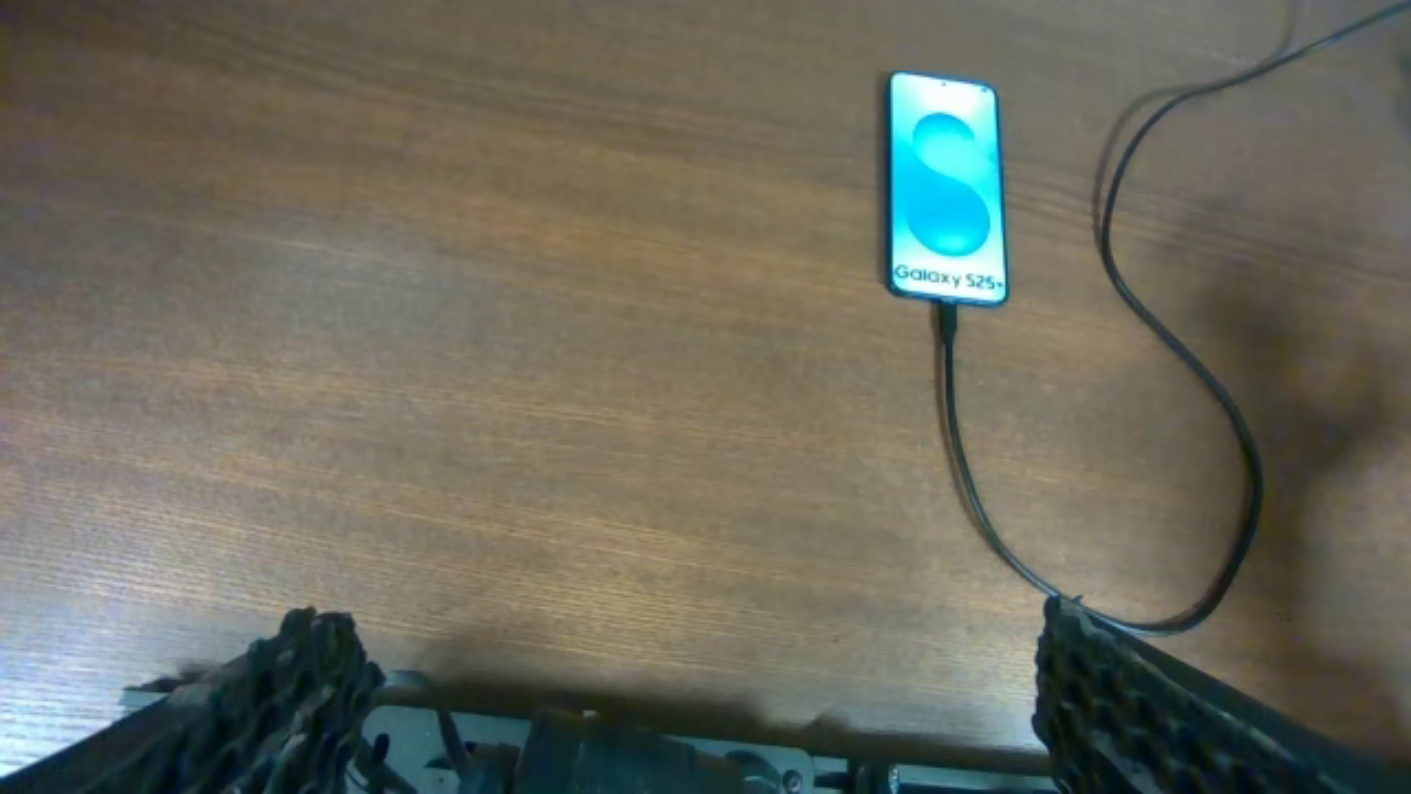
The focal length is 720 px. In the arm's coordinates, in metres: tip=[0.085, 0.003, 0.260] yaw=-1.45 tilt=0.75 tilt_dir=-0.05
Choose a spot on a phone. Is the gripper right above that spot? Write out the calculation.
Phone: pixel (949, 263)
Going straight down, the gripper lands at: (616, 616)
Gap right in the image ≈ 0.190 m
Gap up in the image ≈ 0.206 m
Image right, in the arm's axes = (cos(yaw), sin(yaw)) = (cos(-1.45), sin(-1.45)) = (0.121, -0.993)
Image up, in the arm's axes = (-sin(yaw), cos(yaw)) = (0.993, 0.121)
Move = gap right × image right + gap up × image up = 0.190 × (0.121, -0.993) + 0.206 × (0.993, 0.121) = (0.228, -0.164) m
New position = tip + move = (0.085, 0.003) + (0.228, -0.164) = (0.313, -0.161) m
Distance to move = √(0.228² + (-0.164)²) = 0.281 m
Lined up (within 0.02 m)? 0.281 ≥ 0.02, so no
